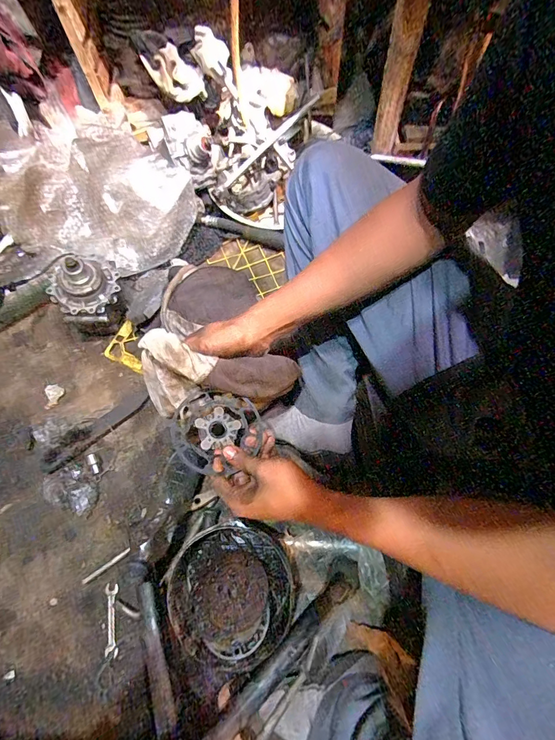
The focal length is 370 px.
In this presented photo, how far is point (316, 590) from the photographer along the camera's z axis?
0.62 meters

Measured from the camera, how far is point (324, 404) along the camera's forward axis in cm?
60.9

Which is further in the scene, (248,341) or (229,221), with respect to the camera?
(229,221)

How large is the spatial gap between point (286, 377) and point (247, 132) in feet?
2.19

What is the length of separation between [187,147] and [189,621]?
919 mm

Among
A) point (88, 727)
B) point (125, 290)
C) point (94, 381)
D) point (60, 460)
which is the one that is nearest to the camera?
point (88, 727)

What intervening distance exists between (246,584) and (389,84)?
915 millimetres

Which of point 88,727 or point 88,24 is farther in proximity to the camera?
point 88,24

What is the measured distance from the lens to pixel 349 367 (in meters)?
0.60

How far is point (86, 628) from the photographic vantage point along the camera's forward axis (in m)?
0.61

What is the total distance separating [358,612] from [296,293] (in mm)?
535

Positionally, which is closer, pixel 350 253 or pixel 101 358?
pixel 350 253

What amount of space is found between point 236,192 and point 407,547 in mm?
836

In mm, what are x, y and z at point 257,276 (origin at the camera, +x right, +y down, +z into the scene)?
(-48, -221, 882)

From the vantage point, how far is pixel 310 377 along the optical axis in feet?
2.00

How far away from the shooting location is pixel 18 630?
0.61 m

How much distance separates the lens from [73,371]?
79.4 cm

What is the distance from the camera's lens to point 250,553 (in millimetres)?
616

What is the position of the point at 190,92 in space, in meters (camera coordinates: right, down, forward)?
(-0.202, -0.645, 0.863)

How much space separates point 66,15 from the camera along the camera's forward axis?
76.9 cm

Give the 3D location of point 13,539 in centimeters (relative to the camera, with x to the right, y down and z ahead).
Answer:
(-47.0, 30.1, 66.1)

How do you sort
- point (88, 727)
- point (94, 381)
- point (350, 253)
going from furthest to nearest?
1. point (94, 381)
2. point (88, 727)
3. point (350, 253)

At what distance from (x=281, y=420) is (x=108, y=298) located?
1.376ft
